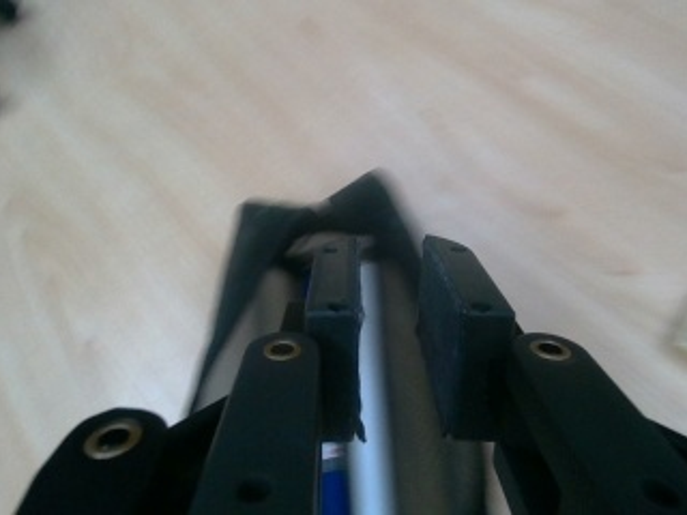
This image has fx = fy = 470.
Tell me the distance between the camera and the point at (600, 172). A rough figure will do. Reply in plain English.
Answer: Depth: 243 millimetres.
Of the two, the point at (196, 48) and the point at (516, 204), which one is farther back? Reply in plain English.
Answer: The point at (196, 48) is the farther one.
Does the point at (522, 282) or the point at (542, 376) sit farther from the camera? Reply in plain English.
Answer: It's the point at (522, 282).
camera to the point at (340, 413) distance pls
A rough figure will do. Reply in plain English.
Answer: Roughly 80 millimetres from the viewpoint.
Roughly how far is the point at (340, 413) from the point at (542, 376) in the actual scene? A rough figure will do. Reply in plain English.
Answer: About 33 millimetres, straight-line.
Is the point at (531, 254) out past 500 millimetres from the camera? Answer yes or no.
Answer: no
